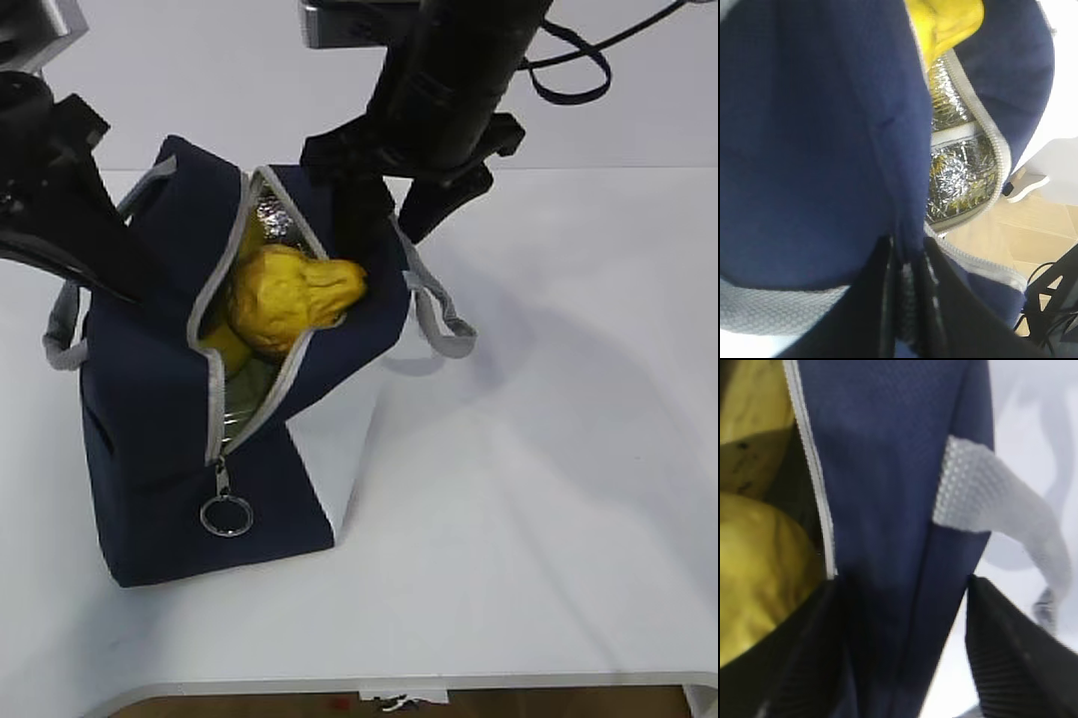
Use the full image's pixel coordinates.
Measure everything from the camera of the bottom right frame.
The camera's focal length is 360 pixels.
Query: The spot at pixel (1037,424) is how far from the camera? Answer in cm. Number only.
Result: 24.7
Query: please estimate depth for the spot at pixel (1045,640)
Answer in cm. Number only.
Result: 8.2
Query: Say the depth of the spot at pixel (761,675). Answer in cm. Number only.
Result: 6.9
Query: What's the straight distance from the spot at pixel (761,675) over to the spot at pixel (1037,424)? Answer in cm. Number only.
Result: 23.7
